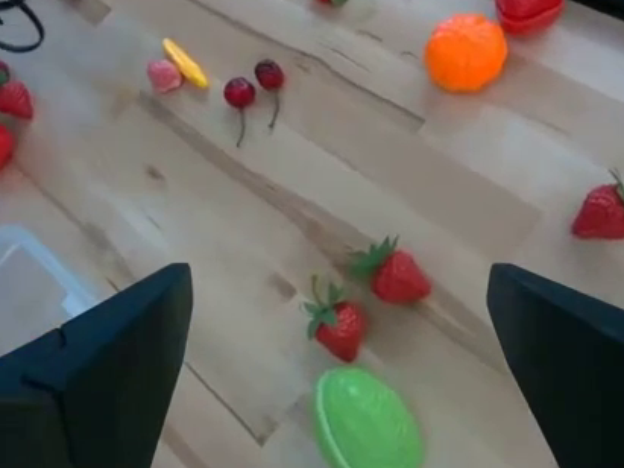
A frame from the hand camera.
If someone blew on the orange seen at (466, 49) from the side facing away from the middle of the photo, which way would it drift in the image, left or right? -> Left.
With x counting up from the image's left edge, would assigning the red fruit seen at (615, 210)'s x to the orange seen at (466, 49) by mistake give an x that is too large or too small? -> Too large.
Cropping in from just one edge, from which edge, bottom or top, would the orange seen at (466, 49) survive longer than the red fruit seen at (615, 210)? -> Bottom.
